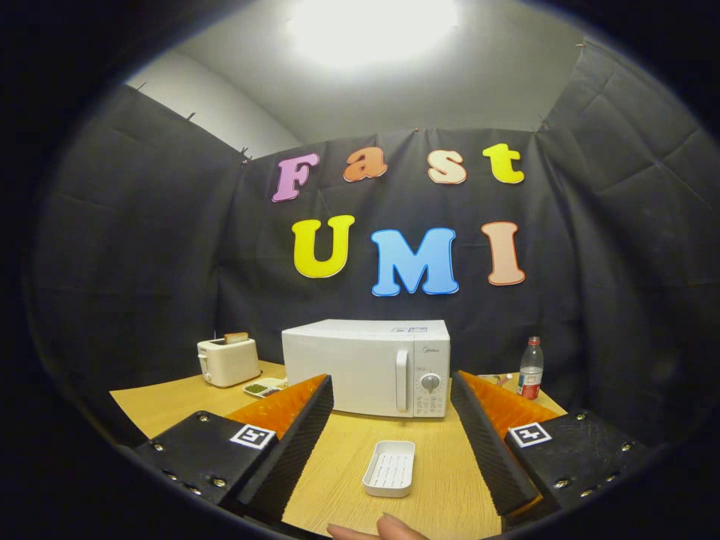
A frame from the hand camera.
Give me the depth of pixel (425, 395). Round it.
=> 0.45 meters
Which of the vertical handle @ (402, 380) and the white toaster @ (229, 360) is at the front, depth-wise?
=> The vertical handle
Pixel (535, 320) is how far from the camera? Round it.
=> 0.75 meters
Is the camera closer to the plastic bottle @ (530, 369) than to pixel (415, 234)?
=> Yes
Give me the depth of the white microwave @ (367, 366). Round it.
=> 0.49 meters
distance from camera to pixel (417, 124)? Round it.
=> 2.20 meters
Which is closer: pixel (520, 322), pixel (396, 214)?
=> Pixel (520, 322)
